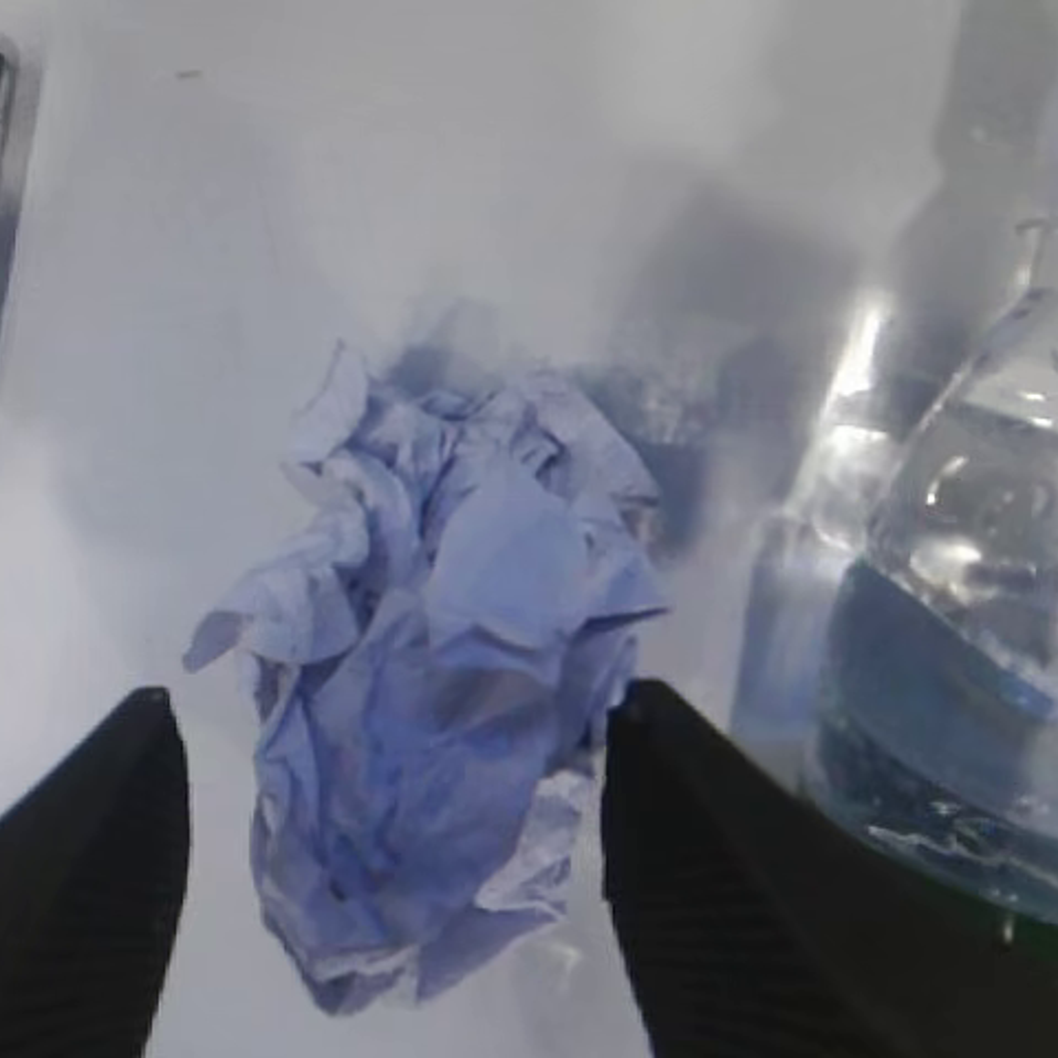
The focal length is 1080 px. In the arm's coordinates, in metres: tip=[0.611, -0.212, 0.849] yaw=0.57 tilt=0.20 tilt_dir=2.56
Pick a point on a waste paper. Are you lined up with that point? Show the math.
Waste paper: pixel (448, 662)
Where the gripper would land: (388, 698)
Gap right in the picture ≈ 0.006 m
Gap up in the picture ≈ 0.004 m
Picture right, in the arm's axes = (cos(yaw), sin(yaw)) = (cos(0.57), sin(0.57)) = (0.842, 0.540)
Picture up, in the arm's axes = (-sin(yaw), cos(yaw)) = (-0.540, 0.842)
Move = gap right * picture right + gap up * picture up = 0.006 * (0.842, 0.540) + 0.004 * (-0.540, 0.842) = (0.003, 0.007) m
Target = tip + move = (0.611, -0.212) + (0.003, 0.007) = (0.614, -0.205) m
Length of the move = sqrt(0.003^2 + 0.007^2) = 0.008 m
Lined up (within 0.02 m)? 0.008 < 0.02, so yes
